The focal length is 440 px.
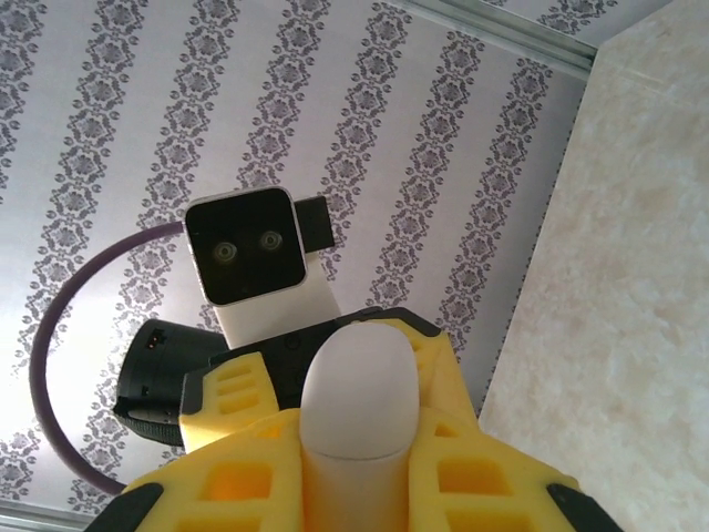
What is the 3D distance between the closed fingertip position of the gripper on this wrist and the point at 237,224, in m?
0.102

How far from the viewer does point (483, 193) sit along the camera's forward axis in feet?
2.554

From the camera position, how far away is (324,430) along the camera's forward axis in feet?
0.247

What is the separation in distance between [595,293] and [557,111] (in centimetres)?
38.9

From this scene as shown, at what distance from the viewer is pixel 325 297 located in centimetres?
20.1

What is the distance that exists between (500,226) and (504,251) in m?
0.045

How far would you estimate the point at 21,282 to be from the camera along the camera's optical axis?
0.697 m

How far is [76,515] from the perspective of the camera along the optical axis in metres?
0.753

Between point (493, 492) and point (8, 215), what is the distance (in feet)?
2.775

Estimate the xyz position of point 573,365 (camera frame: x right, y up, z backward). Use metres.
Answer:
(0.282, -0.122, -0.559)

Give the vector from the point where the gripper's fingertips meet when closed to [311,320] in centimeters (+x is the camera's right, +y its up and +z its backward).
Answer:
(-2.0, 1.3, -10.4)

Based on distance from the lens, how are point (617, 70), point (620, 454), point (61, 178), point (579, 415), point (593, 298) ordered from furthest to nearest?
1. point (61, 178)
2. point (617, 70)
3. point (593, 298)
4. point (579, 415)
5. point (620, 454)

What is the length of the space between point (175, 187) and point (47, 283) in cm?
26.0

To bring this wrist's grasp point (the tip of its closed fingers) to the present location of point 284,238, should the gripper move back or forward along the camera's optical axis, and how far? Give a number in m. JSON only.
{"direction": "forward", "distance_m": 0.080}

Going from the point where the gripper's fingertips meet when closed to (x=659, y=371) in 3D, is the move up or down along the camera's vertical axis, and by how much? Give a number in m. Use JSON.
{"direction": "down", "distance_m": 0.066}

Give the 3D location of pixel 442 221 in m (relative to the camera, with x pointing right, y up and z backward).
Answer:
(0.156, 0.088, -0.776)

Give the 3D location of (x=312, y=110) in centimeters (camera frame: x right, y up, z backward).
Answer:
(-7.0, 26.7, -72.5)

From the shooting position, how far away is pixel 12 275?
694mm

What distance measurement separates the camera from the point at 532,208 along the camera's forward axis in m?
0.792

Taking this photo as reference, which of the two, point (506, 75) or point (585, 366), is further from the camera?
point (506, 75)

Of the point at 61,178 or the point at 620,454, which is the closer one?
the point at 620,454

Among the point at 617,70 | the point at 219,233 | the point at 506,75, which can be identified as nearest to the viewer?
the point at 219,233

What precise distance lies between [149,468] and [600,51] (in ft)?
3.404

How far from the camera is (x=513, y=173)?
2.561ft

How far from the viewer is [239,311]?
18.4cm

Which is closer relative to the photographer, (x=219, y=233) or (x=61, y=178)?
(x=219, y=233)

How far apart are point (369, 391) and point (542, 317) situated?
2.104 feet
